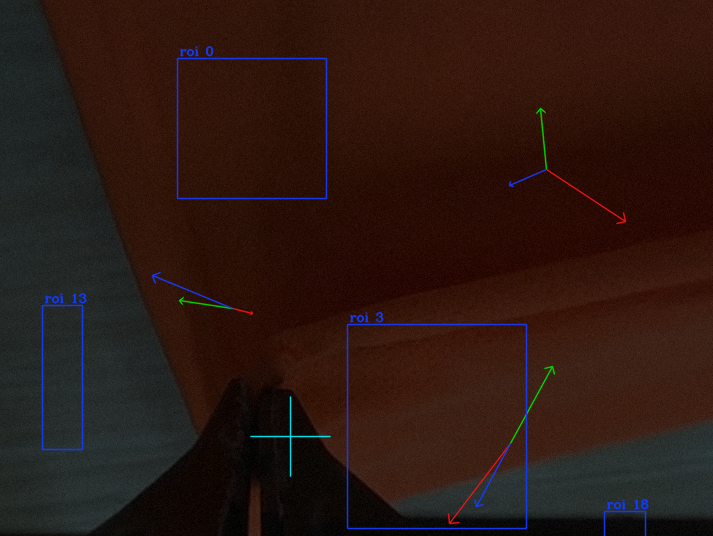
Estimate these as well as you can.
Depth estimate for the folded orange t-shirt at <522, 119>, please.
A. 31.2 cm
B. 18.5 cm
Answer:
B.
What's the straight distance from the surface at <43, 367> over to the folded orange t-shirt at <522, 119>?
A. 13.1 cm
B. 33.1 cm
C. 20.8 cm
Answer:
A.
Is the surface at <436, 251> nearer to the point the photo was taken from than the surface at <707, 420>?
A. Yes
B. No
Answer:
A.
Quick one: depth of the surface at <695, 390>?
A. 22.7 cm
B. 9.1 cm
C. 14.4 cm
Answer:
A.
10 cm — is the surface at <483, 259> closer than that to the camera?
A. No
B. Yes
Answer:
A.
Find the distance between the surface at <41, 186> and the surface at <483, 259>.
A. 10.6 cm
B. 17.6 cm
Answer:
A.
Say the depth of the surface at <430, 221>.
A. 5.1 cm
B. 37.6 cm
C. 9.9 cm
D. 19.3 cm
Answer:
D.
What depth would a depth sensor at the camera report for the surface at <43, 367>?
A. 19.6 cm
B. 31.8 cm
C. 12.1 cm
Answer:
A.
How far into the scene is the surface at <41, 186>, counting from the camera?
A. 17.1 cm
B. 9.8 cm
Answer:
A.
